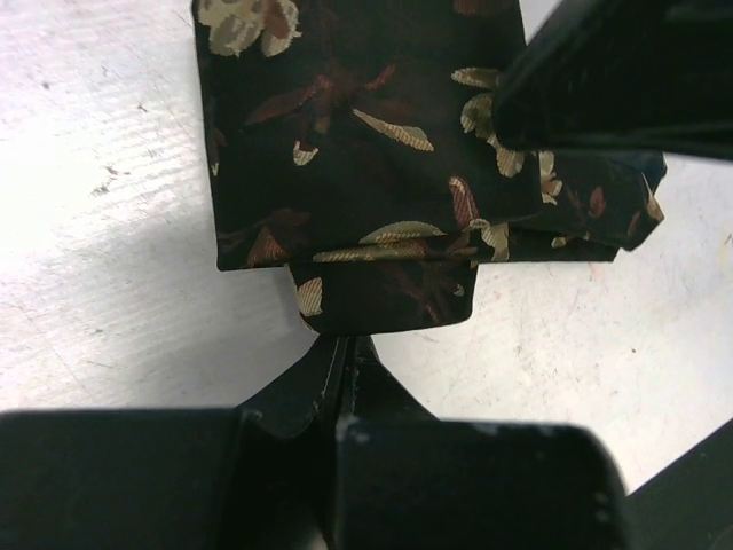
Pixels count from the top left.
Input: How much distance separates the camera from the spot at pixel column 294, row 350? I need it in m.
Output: 0.152
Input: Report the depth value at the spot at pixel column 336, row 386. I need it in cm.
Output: 9.0
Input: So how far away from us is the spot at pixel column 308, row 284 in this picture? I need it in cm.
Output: 11.7
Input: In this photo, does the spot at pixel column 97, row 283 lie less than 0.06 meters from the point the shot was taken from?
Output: No
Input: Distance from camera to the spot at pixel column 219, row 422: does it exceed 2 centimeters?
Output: Yes
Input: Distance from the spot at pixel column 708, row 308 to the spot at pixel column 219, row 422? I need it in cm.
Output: 28.4
